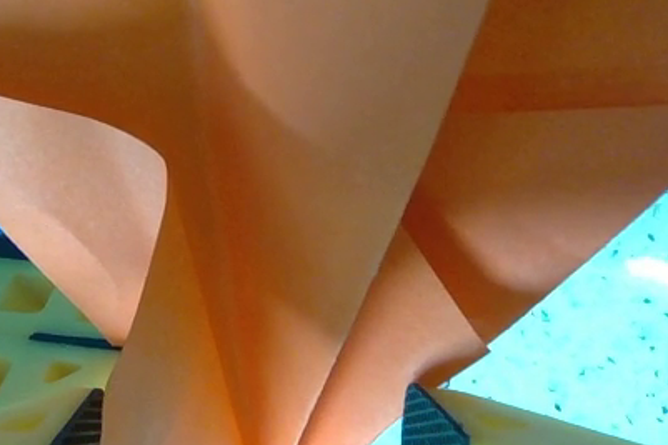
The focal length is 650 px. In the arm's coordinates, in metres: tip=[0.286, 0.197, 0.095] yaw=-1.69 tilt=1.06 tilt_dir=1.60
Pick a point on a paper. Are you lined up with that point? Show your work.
Paper: at (175, 27)
Going straight down, the gripper lands at: (325, 385)
Gap right in the image ≈ -0.020 m
Gap up in the image ≈ 0.051 m
Image right, in the arm's axes = (cos(yaw), sin(yaw)) = (cos(-1.69), sin(-1.69)) = (-0.119, -0.993)
Image up, in the arm's axes = (-sin(yaw), cos(yaw)) = (0.993, -0.119)
Move = gap right × image right + gap up × image up = -0.020 × (-0.119, -0.993) + 0.051 × (0.993, -0.119) = (0.053, 0.014) m
New position = tip + move = (0.286, 0.197) + (0.053, 0.014) = (0.339, 0.211) m
Distance to move = √(0.053² + 0.014²) = 0.055 m
Lined up (within 0.02 m)? 0.055 ≥ 0.02, so no
